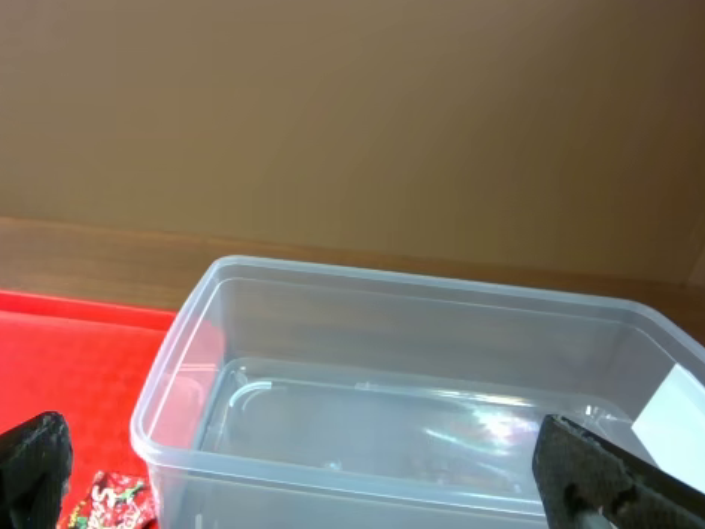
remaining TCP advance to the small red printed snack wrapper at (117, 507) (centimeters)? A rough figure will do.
11

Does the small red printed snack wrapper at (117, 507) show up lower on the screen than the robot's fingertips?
yes

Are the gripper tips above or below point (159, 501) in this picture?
above

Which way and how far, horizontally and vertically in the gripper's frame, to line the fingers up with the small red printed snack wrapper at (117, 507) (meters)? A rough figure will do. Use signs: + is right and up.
(-0.10, -0.16)

